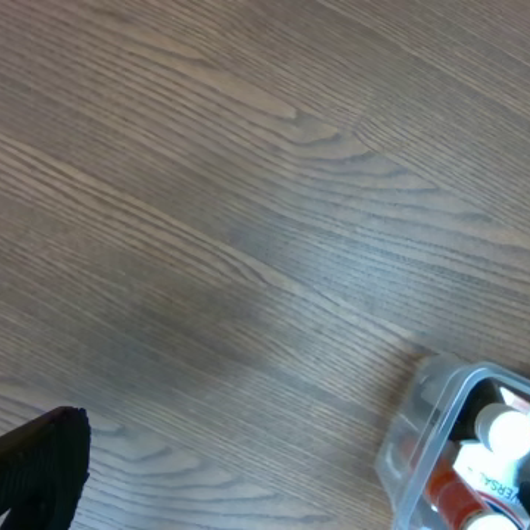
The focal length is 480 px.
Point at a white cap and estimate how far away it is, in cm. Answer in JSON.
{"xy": [505, 427], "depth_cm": 28.5}
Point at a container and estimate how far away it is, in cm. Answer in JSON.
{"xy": [436, 374], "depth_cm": 39.8}
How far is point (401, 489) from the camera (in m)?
0.322
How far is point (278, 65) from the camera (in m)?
0.380
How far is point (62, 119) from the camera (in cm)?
35.8
